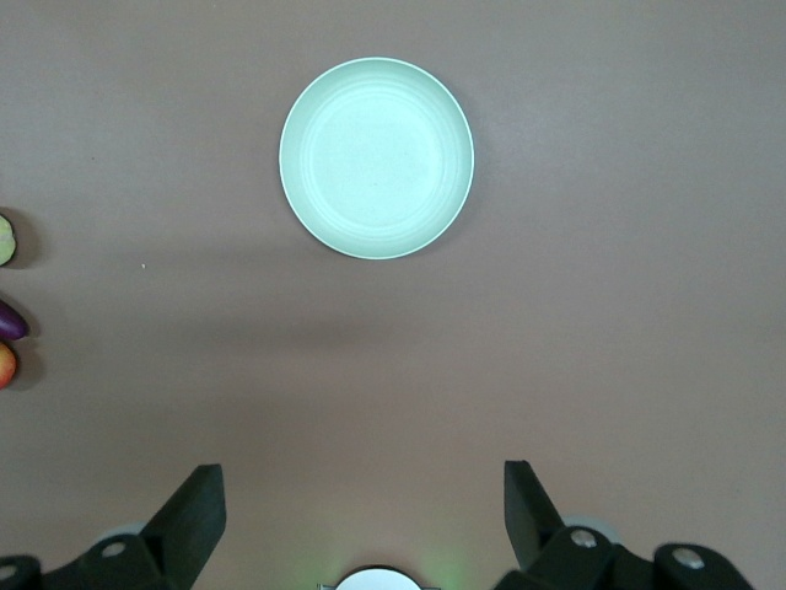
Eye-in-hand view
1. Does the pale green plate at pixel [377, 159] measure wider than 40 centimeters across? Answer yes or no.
No
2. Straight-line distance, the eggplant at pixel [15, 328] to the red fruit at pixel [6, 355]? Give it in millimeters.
They're about 38 millimeters apart.
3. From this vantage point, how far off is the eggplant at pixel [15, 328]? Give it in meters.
0.604 meters.
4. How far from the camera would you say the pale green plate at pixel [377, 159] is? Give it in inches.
About 22.2 inches.
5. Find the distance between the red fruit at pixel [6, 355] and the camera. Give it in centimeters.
About 60.7 centimeters from the camera.
